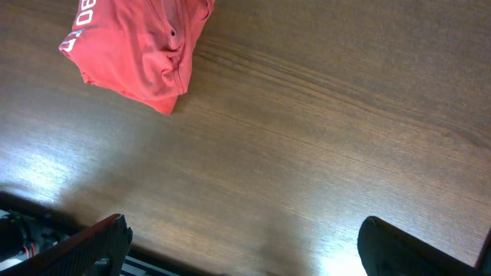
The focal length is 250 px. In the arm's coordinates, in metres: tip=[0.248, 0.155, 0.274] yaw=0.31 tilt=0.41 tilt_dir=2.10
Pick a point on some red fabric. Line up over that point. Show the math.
Red fabric: pixel (128, 44)
Where the gripper would land: (262, 155)
Offset right in the picture ≈ -0.178 m
Offset up in the picture ≈ 0.153 m
Picture right, in the arm's axes = (cos(yaw), sin(yaw)) = (cos(0.31), sin(0.31)) = (0.952, 0.305)
Picture up, in the arm's axes = (-sin(yaw), cos(yaw)) = (-0.305, 0.952)
Move = offset right × picture right + offset up × picture up = -0.178 × (0.952, 0.305) + 0.153 × (-0.305, 0.952) = (-0.216, 0.091) m
Goal = tip + move = (0.248, 0.155) + (-0.216, 0.091) = (0.032, 0.246) m
Length of the move = √((-0.216)² + 0.091²) = 0.234 m
Lined up to begin with (within 0.02 m)? 0.234 ≥ 0.02, so no
